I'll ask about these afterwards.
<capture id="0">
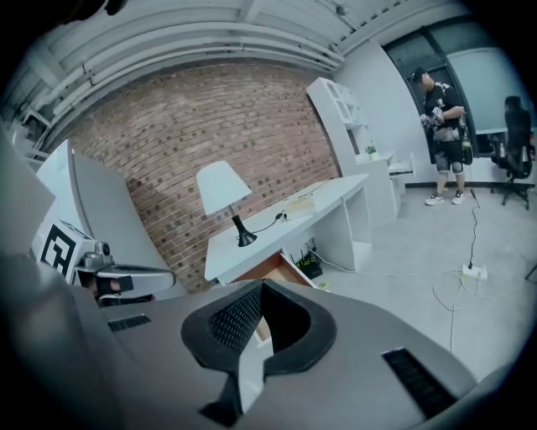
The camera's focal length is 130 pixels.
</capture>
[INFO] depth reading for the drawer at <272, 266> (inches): 25
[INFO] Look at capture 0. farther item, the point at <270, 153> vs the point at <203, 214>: point at <270, 153>
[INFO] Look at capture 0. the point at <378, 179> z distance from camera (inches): 44
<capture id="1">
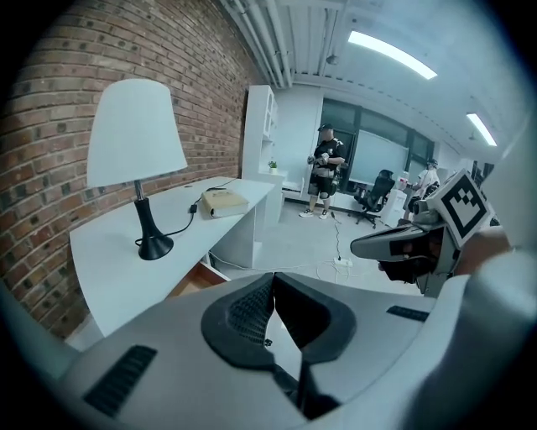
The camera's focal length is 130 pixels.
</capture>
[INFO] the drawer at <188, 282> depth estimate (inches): 16
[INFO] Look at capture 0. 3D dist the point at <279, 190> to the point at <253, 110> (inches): 33
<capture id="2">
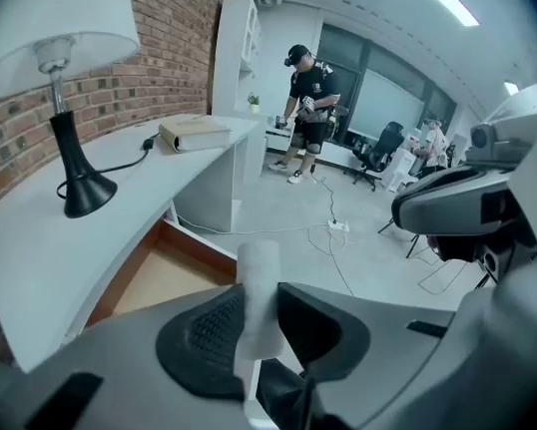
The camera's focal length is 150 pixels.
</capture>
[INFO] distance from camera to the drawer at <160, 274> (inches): 13
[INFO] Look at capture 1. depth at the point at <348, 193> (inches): 117
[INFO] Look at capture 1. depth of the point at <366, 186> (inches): 112
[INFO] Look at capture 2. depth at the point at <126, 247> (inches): 5
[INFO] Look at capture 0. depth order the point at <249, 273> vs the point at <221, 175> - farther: point at <249, 273>
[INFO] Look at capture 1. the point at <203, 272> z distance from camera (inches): 17
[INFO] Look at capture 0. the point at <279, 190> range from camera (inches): 47
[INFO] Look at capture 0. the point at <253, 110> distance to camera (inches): 40
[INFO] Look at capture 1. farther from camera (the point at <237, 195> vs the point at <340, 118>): point at <340, 118>
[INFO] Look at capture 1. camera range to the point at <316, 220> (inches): 88
